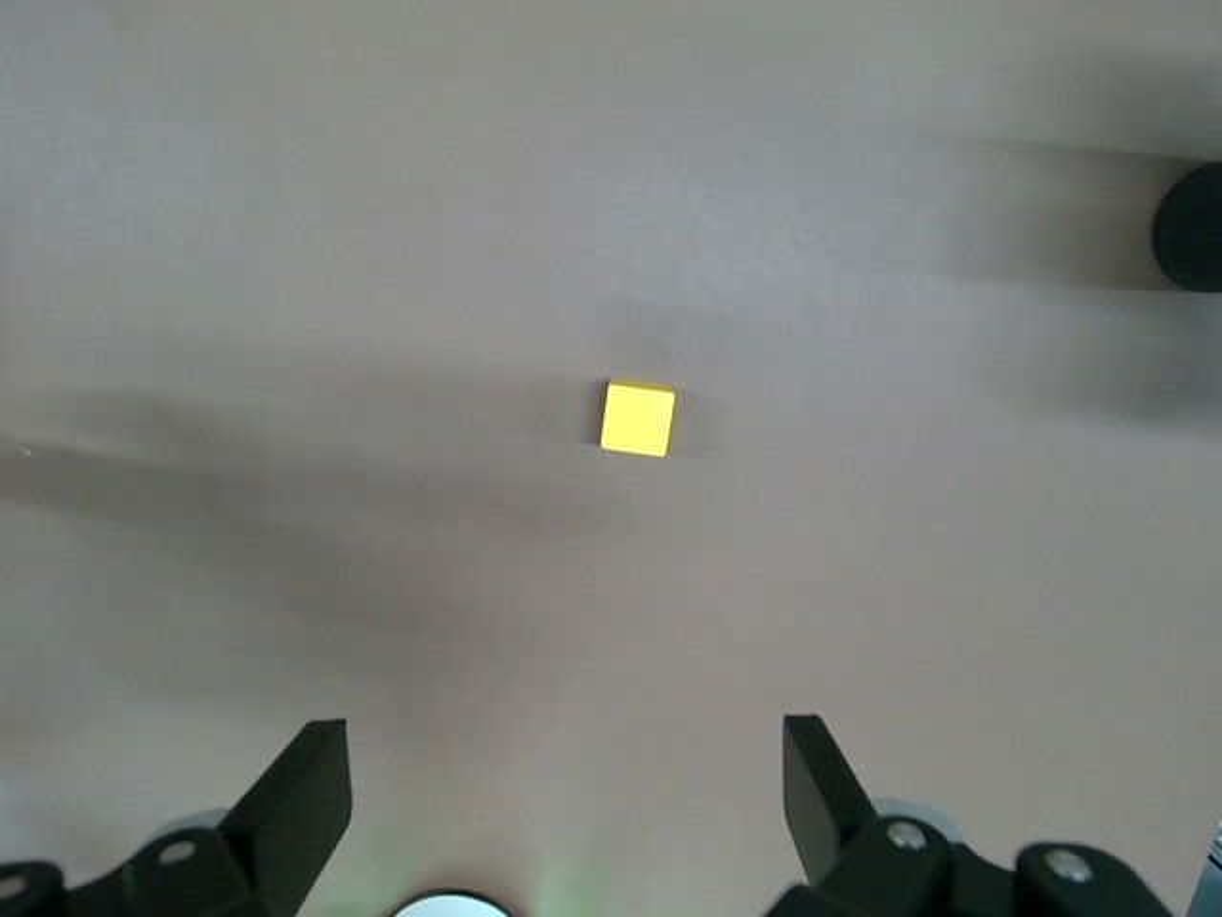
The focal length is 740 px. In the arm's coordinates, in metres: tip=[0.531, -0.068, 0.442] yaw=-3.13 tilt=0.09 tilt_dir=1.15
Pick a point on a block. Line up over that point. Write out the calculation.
Block: pixel (636, 417)
Where the gripper would land: (616, 436)
Error right in the image ≈ 0.015 m
Error up in the image ≈ 0.015 m
Image right, in the arm's axes = (cos(yaw), sin(yaw)) = (cos(-3.13), sin(-3.13)) = (-1.000, -0.012)
Image up, in the arm's axes = (-sin(yaw), cos(yaw)) = (0.012, -1.000)
Move = error right × image right + error up × image up = 0.015 × (-1.000, -0.012) + 0.015 × (0.012, -1.000) = (-0.015, -0.015) m
Goal = tip + move = (0.531, -0.068) + (-0.015, -0.015) = (0.516, -0.083) m
Distance to move = √((-0.015)² + (-0.015)²) = 0.021 m
Lined up before the move (within 0.02 m)? 0.021 ≥ 0.02, so no
